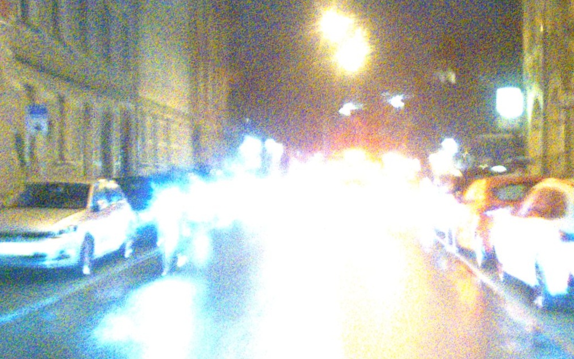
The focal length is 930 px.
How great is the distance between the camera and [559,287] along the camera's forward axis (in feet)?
32.7

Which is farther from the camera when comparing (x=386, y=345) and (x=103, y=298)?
(x=103, y=298)

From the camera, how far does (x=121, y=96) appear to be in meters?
36.1

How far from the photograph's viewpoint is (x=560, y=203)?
10282 mm

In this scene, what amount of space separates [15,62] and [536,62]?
52.2 ft

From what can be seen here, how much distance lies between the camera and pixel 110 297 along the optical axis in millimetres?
12313

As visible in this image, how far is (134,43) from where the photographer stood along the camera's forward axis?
126 feet

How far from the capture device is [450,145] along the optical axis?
219ft

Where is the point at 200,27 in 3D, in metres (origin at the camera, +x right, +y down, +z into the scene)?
(-5.02, -8.50, 54.98)

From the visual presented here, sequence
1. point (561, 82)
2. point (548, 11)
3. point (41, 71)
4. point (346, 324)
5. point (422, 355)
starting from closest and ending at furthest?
point (422, 355) → point (346, 324) → point (41, 71) → point (561, 82) → point (548, 11)

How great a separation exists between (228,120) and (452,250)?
47040mm

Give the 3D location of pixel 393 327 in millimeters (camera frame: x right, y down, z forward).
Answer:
(1097, 1453, 9451)

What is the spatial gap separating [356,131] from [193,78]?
26.8 metres

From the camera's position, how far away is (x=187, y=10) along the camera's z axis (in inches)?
2018

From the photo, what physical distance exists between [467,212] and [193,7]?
37.9 metres

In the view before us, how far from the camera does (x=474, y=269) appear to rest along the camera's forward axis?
1583 cm

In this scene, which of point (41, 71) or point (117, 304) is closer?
point (117, 304)

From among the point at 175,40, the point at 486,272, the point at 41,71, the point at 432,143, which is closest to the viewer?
the point at 486,272

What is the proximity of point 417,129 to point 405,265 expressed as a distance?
52.1m

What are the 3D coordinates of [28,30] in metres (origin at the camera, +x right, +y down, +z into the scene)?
(-7.05, -3.91, 26.25)

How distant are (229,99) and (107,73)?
101 feet

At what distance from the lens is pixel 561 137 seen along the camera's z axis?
2769cm

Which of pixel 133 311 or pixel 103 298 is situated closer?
pixel 133 311
